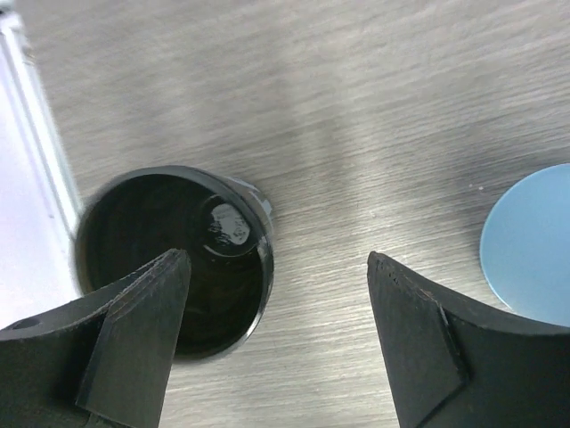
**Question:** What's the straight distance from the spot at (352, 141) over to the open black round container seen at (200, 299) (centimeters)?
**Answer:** 14 cm

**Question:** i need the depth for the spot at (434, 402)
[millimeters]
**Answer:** 85 mm

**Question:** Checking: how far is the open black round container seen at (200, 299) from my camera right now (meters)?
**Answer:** 0.20 m

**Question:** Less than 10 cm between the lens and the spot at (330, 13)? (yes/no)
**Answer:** no

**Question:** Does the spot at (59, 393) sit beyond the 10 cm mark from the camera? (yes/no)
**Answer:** no

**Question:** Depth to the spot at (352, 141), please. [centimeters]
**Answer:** 23 cm

